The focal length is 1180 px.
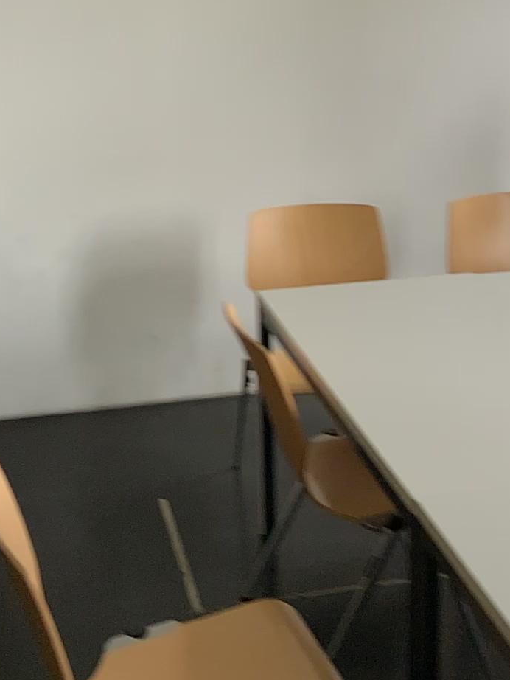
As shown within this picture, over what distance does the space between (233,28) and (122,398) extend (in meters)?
1.36

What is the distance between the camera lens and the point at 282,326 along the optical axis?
275cm

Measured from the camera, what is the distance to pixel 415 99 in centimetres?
412

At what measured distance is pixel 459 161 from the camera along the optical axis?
4225mm

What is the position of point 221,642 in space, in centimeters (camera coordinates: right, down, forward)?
(-6, 51, 209)

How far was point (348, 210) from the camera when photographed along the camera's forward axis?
362 centimetres

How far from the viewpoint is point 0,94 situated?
3.80m

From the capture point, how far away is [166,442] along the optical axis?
3.99m

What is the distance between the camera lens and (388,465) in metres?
2.04

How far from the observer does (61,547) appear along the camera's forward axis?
326 cm

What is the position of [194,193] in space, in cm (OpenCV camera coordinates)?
(-21, -50, 406)

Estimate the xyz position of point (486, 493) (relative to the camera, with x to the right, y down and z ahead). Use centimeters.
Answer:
(37, 24, 193)

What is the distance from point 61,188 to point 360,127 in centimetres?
106

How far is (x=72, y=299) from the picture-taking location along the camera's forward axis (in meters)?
4.08
